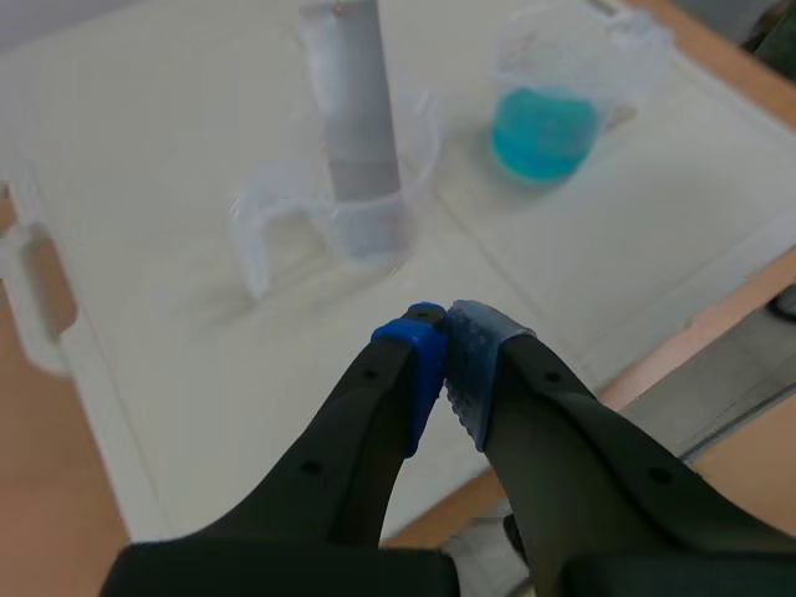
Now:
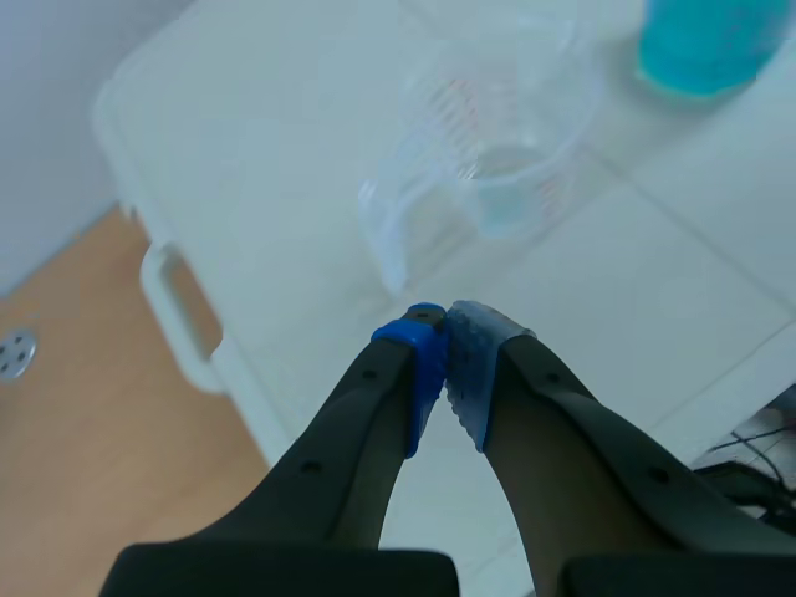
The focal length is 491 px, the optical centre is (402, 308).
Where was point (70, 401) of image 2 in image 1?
out of view
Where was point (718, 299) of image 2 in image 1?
hidden
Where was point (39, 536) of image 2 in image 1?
out of view
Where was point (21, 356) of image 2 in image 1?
out of view
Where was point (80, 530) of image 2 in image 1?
out of view
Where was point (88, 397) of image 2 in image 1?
out of view
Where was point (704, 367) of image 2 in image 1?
hidden
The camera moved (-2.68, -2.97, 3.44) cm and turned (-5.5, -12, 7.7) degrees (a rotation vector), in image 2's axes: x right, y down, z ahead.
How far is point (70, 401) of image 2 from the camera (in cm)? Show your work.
In image 1: out of view, so can't triangulate
Depth ≈ 62.2 cm
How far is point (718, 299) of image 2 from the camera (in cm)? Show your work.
In image 1: hidden, so can't triangulate
Depth ≈ 25.4 cm
